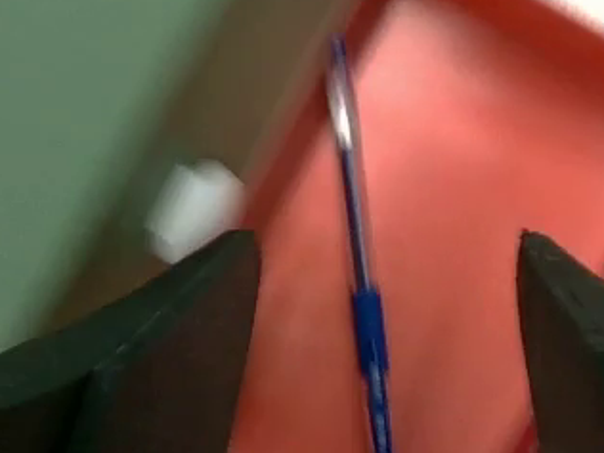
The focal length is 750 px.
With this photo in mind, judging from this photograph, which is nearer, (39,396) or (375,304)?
(39,396)

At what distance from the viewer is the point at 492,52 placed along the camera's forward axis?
0.245m

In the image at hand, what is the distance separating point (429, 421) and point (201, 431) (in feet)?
0.483

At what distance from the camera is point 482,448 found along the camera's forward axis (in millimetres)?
258

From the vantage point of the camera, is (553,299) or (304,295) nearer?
(553,299)

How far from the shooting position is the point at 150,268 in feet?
0.525

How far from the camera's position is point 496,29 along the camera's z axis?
242 mm

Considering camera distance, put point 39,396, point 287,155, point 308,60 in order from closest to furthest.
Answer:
1. point 39,396
2. point 308,60
3. point 287,155

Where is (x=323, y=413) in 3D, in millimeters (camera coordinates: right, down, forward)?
(9, 64, 265)

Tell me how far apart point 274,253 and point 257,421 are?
58mm

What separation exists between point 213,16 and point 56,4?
0.080 feet

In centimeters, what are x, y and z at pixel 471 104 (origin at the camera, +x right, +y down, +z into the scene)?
(5.8, -4.2, 24.8)

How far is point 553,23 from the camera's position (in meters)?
0.207

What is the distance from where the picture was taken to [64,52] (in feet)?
0.402

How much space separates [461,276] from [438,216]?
22 millimetres

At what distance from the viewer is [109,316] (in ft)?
0.350

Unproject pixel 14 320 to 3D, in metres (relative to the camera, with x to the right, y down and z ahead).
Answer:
(-0.044, 0.014, 0.126)

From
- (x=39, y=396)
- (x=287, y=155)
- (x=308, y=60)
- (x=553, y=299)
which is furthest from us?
(x=287, y=155)

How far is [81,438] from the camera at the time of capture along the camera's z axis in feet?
0.281

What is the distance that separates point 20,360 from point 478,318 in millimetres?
188

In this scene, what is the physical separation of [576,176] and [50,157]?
0.180m

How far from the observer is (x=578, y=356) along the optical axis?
0.339ft

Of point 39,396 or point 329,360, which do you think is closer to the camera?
point 39,396
